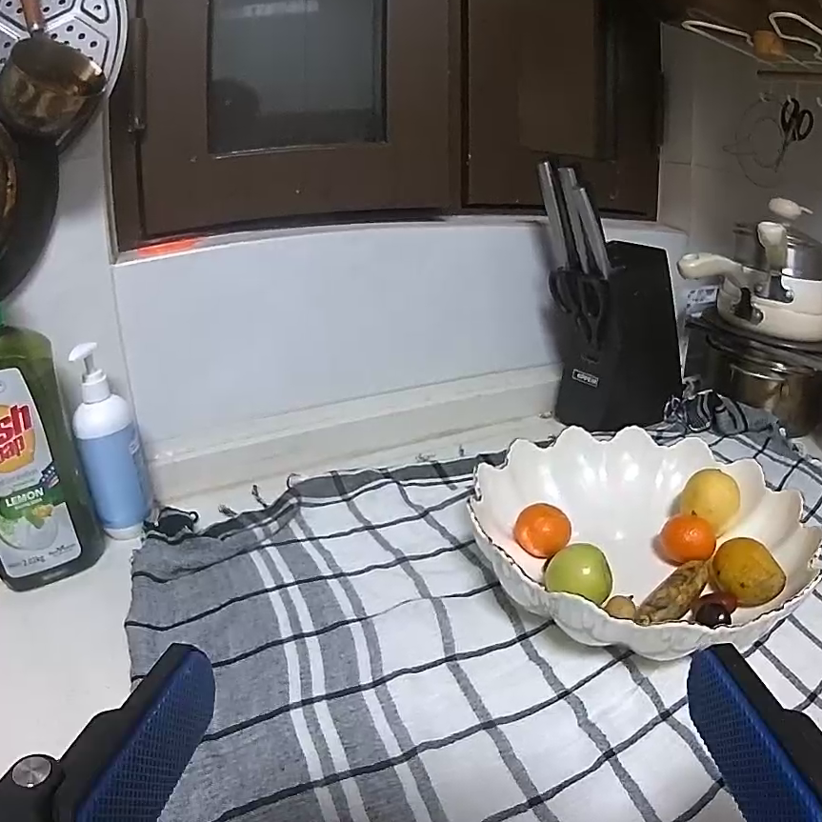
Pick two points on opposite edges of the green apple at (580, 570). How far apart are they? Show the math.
Physical size ≈ 4.7 cm
Endpoints: (548, 562), (612, 579)
Size in pixels = sqrt((612 - 548)^2 + (579 - 562)^2) = 66 px
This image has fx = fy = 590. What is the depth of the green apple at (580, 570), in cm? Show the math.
Depth = focal length * physical size / size in pixels = 590 * 4.7 / 66 = 42.0 cm
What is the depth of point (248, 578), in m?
0.46
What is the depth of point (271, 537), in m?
0.51
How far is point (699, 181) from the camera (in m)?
0.76
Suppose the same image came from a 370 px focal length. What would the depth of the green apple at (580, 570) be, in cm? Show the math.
Depth = focal length * physical size / size in pixels = 370 * 4.7 / 66 = 26.3 cm
